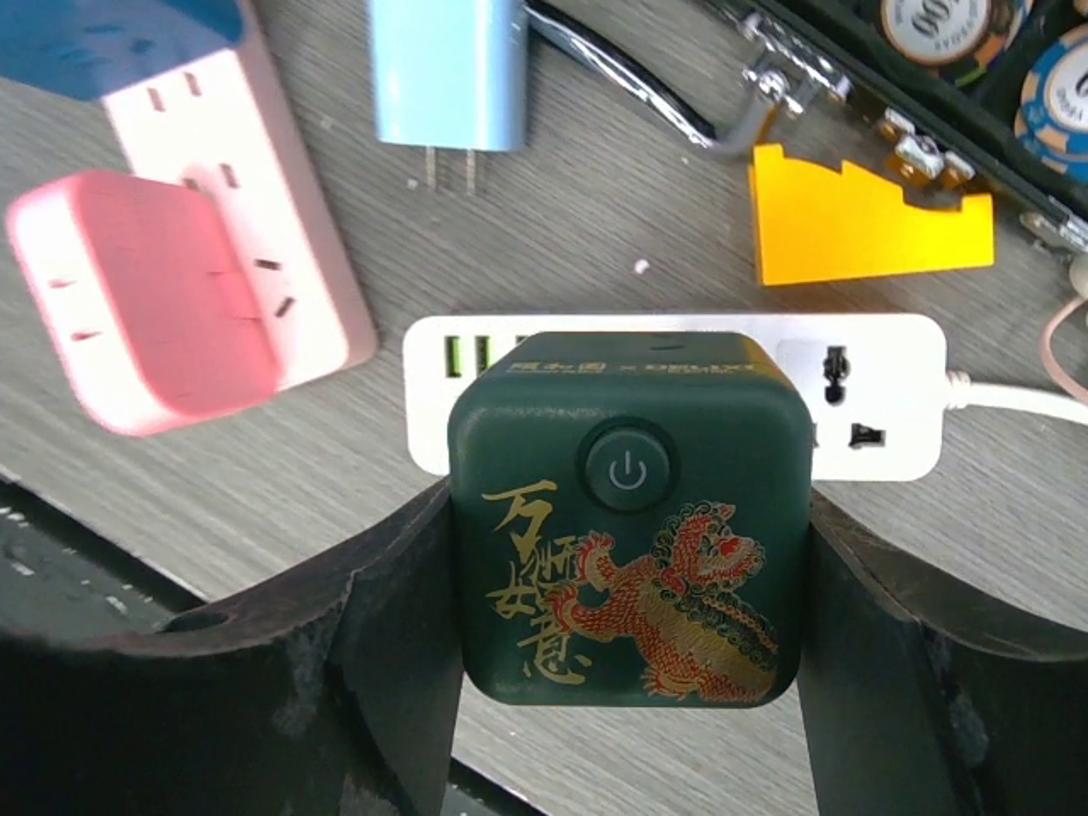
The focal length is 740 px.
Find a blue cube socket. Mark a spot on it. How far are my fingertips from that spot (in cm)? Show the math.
Where the fingertips would meet: pixel (633, 493), depth ≈ 14.9 cm
Blue cube socket: pixel (451, 43), depth ≈ 20.3 cm
Forward = object depth - fingertip depth = 20.3 - 14.9 = 5.4 cm
Right of the fingertips ≈ -5.2 cm
Down from the fingertips ≈ -11.9 cm
Straight-line distance = sqrt(forward^2 + right^2 + down^2) = sqrt(5.4^2 + (-5.2)^2 + (-11.9)^2) = 14.1 cm
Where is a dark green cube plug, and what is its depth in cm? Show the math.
Location: (631, 437)
Edge pixels: (458, 520), (808, 520)
Apparent span = 808 - 458 = 350 px
Real span ≈ 5.4 cm
Distance from the camera = focal length * real span / apparent span = 740 * 5.4 / 350 = 11.4 cm
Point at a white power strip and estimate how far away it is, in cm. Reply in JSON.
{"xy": [876, 415], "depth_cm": 21.3}
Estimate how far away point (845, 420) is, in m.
0.214
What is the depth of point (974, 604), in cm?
8.4
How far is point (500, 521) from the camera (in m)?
0.112
